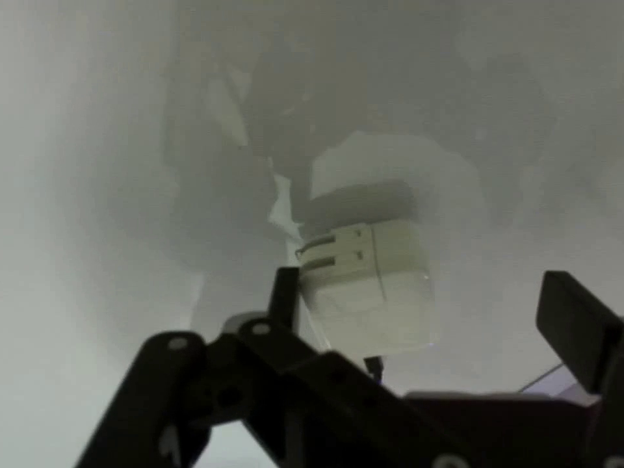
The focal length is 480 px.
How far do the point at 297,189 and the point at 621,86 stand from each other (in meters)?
0.109

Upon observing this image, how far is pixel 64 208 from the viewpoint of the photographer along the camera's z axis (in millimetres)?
174

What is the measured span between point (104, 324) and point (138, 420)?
0.133 m

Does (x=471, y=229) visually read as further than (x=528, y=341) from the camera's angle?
No

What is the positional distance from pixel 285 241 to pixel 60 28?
96mm

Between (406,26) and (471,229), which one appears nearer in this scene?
(406,26)

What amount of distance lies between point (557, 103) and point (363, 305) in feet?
0.295

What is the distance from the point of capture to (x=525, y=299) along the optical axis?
7.75 inches

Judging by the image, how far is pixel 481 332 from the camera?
0.686ft

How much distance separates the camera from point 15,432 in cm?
25.5

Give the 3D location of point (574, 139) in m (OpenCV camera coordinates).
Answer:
(0.088, -0.032, 0.155)

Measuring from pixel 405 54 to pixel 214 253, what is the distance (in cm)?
10.0

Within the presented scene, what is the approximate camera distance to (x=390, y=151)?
15.9cm

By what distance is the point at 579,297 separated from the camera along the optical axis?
0.445 ft

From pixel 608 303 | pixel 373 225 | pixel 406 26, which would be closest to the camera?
pixel 406 26

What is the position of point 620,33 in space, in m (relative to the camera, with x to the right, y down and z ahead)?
(0.091, -0.059, 0.136)

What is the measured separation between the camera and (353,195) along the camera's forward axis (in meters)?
0.170

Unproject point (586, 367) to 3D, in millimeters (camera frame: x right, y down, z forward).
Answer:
(78, 38, 132)

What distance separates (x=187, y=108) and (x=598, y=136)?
0.442 ft

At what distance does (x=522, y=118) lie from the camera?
0.497ft

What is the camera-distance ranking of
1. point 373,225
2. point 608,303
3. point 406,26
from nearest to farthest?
point 406,26, point 373,225, point 608,303

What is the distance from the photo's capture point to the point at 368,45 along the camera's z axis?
140 millimetres

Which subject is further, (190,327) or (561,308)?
(190,327)
